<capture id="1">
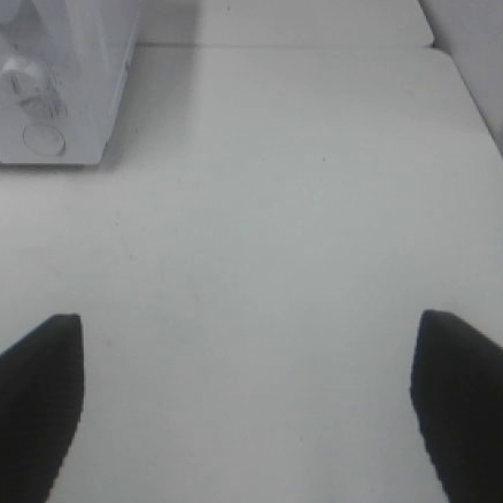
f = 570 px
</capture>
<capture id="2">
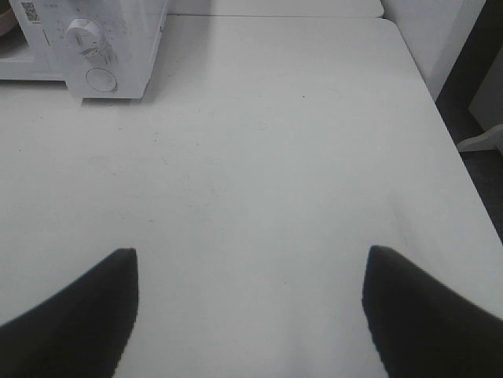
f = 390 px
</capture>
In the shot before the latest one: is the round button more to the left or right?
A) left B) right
A)
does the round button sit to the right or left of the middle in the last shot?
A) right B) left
B)
